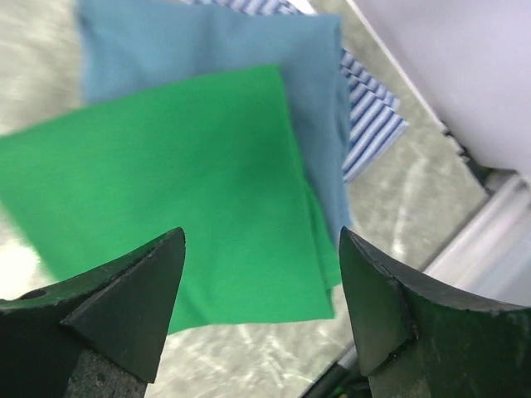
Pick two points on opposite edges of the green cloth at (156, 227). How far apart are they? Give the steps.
True size ~ 17.4 cm
Opposite edges: (44, 260), (307, 184)
Size in pixels = sqrt((307 - 44)**2 + (260 - 184)**2) = 274 px
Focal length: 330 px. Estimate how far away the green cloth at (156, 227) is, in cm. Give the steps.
Depth = focal length * true size / size in pixels = 330 * 17.4 / 274 = 21.0 cm
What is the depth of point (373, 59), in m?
0.292
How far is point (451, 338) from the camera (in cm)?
5.5
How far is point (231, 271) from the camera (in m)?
0.216
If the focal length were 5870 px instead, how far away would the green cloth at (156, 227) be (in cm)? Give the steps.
Depth = focal length * true size / size in pixels = 5870 * 17.4 / 274 = 372.8 cm
